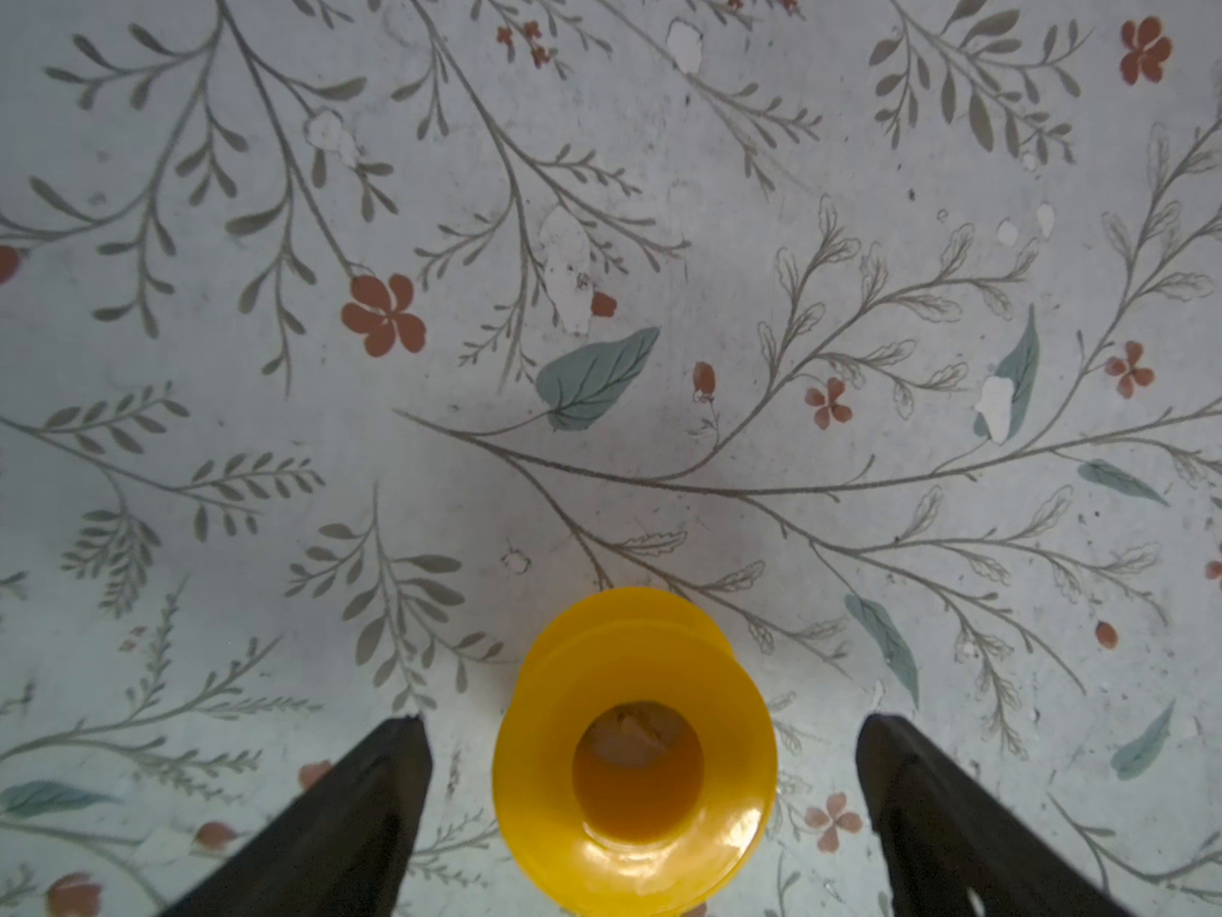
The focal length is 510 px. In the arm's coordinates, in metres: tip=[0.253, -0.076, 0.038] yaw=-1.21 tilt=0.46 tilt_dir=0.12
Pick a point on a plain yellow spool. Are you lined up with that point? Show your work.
Plain yellow spool: at (628, 842)
Where the gripper would land: (644, 670)
Gap right in the image ≈ -0.005 m
Gap up in the image ≈ -0.021 m
Image right, in the arm's axes = (cos(yaw), sin(yaw)) = (cos(-1.21), sin(-1.21)) = (0.353, -0.936)
Image up, in the arm's axes = (-sin(yaw), cos(yaw)) = (0.936, 0.353)
Move = gap right · image right + gap up · image up = -0.005 · (0.353, -0.936) + (-0.021) · (0.936, 0.353) = (-0.021, -0.003) m
Target = tip + move = (0.253, -0.076) + (-0.021, -0.003) = (0.232, -0.079) m
Distance to move = √((-0.021)² + (-0.003)²) = 0.021 m
Lined up (within 0.02 m)? 0.021 ≥ 0.02, so no
